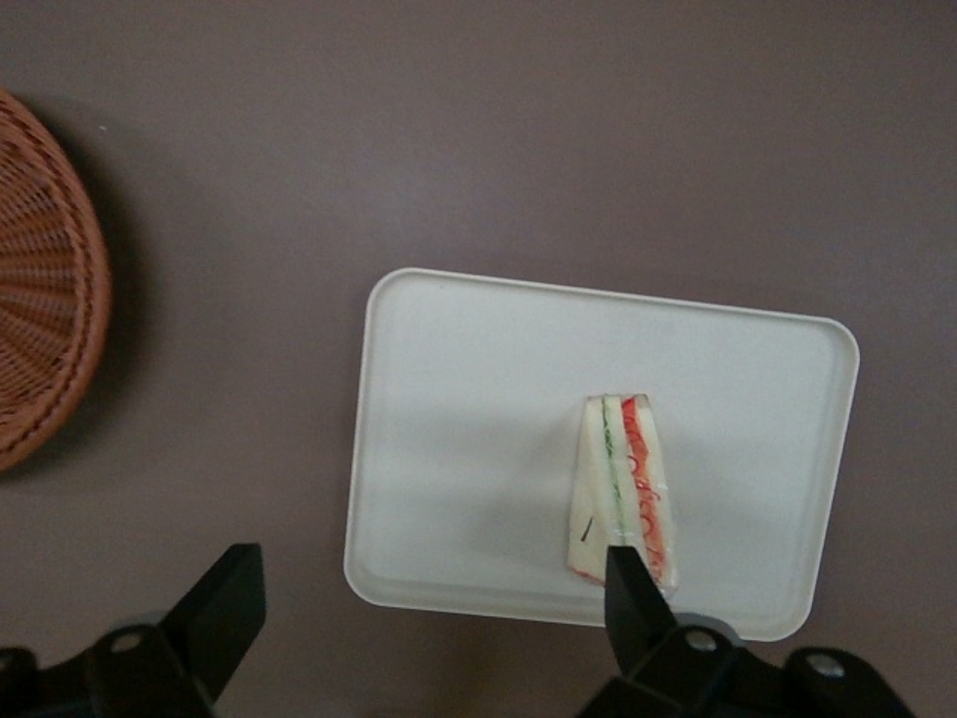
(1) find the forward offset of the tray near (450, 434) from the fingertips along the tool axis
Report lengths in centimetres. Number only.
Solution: 28.1
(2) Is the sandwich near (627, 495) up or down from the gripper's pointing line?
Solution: down
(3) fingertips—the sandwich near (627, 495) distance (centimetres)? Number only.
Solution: 25.4
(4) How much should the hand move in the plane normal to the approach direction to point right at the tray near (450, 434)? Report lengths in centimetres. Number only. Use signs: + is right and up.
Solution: (-1.1, -4.7)
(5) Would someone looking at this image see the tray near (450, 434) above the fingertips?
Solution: yes
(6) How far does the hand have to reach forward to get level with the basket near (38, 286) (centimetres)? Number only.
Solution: 27.0
